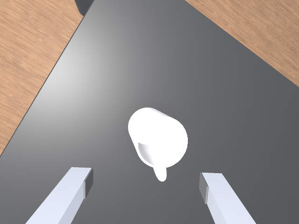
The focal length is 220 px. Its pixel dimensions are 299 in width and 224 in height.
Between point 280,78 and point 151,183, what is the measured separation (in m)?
0.317

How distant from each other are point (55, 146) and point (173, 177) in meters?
0.216

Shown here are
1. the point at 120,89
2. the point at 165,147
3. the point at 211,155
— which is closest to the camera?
the point at 165,147

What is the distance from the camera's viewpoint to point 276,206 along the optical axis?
464 mm

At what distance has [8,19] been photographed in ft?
3.496

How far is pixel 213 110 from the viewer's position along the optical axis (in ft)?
1.357

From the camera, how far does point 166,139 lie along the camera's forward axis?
14.64 inches

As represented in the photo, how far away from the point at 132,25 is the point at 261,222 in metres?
0.463

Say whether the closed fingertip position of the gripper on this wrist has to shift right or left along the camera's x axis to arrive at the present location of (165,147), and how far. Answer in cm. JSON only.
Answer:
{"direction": "right", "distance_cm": 2.7}

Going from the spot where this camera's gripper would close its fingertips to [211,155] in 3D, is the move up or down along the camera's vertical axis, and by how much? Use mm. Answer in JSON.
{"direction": "down", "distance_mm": 40}

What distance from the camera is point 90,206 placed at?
0.394 metres

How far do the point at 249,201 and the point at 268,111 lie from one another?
185mm

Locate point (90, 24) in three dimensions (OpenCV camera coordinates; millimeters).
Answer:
(-95, -140, 358)

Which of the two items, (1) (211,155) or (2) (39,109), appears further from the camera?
(1) (211,155)

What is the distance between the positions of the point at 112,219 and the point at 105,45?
306 mm

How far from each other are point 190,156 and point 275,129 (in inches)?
7.11

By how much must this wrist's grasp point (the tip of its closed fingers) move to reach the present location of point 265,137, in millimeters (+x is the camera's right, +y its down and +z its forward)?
(231, 6, 295)

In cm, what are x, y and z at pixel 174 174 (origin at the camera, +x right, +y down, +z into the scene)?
(4.6, 11.6, 41.5)

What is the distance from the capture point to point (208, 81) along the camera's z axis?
40.5 centimetres

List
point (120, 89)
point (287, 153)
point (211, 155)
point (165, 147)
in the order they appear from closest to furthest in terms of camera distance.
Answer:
point (165, 147) → point (120, 89) → point (211, 155) → point (287, 153)

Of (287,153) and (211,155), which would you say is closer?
(211,155)

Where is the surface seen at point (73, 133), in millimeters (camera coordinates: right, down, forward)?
(-128, 36, 374)

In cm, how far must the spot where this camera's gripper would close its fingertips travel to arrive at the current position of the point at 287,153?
42.0

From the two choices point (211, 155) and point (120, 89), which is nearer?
point (120, 89)

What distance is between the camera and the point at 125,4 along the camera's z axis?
0.364m

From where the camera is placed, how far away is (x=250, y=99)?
1.392 feet

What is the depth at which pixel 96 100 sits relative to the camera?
14.72 inches
